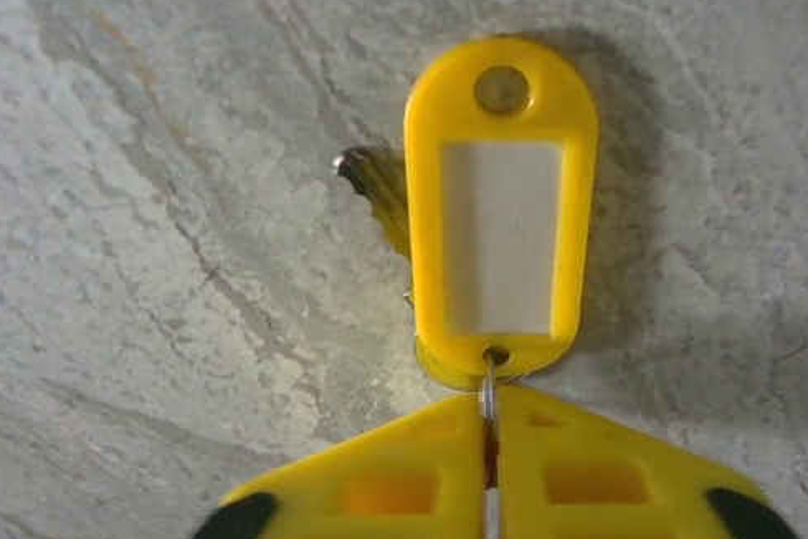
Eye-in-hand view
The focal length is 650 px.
Which one, the keys at column 499, row 219 or the brass-coloured key blade, is not the rightmost of the two? Format: JSON -> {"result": "the brass-coloured key blade"}
If this photo were flipped vertically, which side of the keys at column 499, row 219 would the brass-coloured key blade appear on, left or right? Format: JSON -> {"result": "left"}
